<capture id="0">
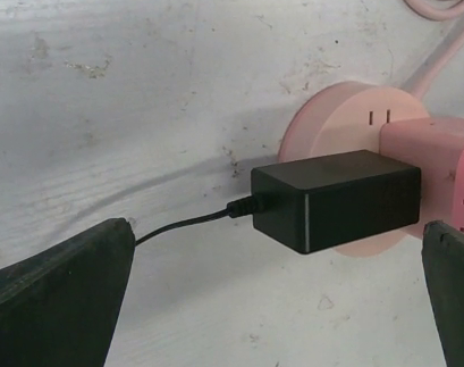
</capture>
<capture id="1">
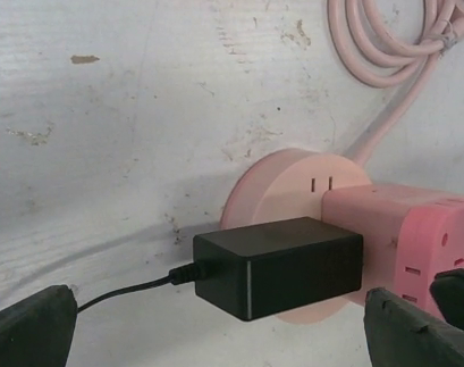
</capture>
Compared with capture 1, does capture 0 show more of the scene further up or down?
Down.
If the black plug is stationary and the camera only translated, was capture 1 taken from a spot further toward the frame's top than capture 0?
Yes.
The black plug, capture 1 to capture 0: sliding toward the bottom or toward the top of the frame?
Toward the top.
